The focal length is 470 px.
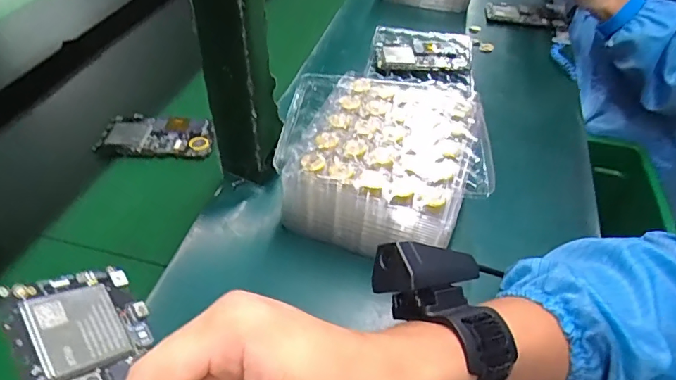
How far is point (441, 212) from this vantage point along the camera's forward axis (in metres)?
0.358

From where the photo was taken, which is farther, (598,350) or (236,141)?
(236,141)

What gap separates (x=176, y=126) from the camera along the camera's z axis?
0.537 m

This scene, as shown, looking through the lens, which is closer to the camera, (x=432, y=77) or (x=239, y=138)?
(x=239, y=138)

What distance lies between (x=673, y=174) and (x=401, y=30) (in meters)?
0.515

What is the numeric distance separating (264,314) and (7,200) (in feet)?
2.317

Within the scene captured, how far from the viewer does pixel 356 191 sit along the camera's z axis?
0.370 meters

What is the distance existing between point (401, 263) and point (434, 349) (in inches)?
1.98

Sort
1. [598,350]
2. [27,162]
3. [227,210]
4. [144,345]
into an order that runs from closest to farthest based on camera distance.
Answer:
[144,345] < [598,350] < [227,210] < [27,162]

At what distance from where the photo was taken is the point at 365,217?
0.376m

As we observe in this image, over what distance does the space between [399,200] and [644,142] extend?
58.4 cm

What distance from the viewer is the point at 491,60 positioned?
0.637 meters

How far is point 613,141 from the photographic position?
0.747 m

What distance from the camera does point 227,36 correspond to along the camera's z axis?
1.145ft

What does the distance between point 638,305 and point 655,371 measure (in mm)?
38

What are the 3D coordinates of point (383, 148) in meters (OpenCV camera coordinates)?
(0.038, -0.035, 0.398)

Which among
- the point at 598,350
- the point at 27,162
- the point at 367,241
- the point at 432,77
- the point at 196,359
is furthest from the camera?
the point at 27,162

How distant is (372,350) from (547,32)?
0.676 m

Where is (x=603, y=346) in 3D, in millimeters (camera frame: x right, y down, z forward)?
(157, 93, 279)

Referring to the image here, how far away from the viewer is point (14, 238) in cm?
73.7

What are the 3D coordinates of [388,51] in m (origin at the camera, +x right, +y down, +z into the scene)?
(0.067, -0.186, 0.632)

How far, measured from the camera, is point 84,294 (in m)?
0.246

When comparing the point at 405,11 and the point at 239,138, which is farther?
the point at 405,11
